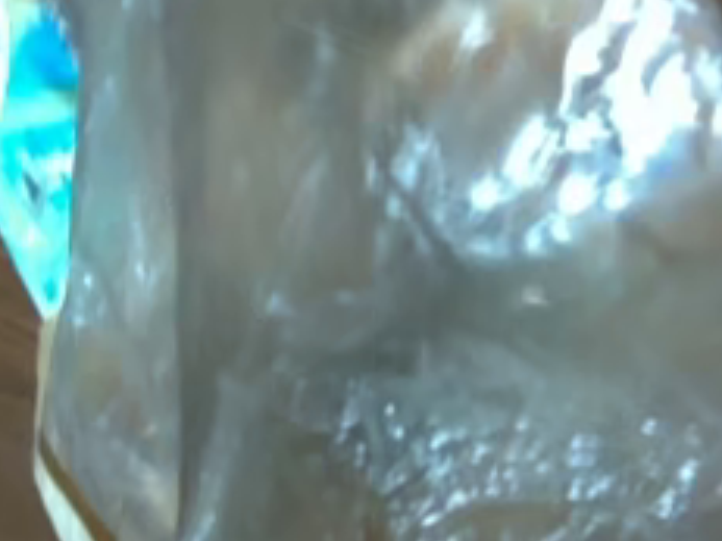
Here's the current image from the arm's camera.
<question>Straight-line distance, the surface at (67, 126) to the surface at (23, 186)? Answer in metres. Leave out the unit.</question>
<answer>0.021</answer>
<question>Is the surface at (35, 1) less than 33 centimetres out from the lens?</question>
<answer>yes</answer>
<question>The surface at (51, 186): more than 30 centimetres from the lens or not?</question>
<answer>no</answer>
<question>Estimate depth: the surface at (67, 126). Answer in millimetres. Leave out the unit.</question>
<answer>185</answer>
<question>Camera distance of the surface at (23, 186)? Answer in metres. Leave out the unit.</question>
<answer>0.198</answer>
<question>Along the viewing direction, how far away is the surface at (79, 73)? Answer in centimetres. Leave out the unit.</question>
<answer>18.5</answer>
